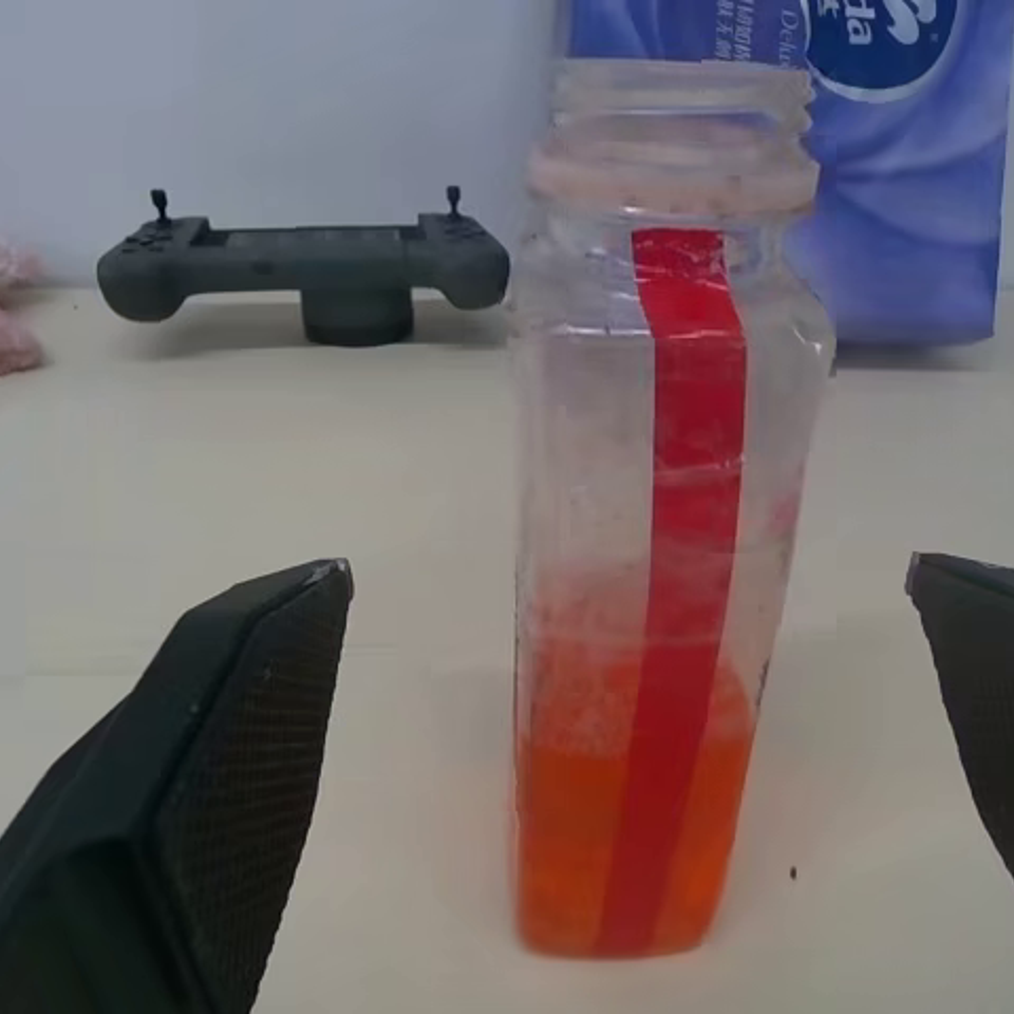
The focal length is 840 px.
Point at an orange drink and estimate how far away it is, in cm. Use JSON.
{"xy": [628, 837], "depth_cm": 15.3}
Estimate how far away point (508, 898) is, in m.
0.183
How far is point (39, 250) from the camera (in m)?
0.533
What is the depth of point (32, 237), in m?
0.529
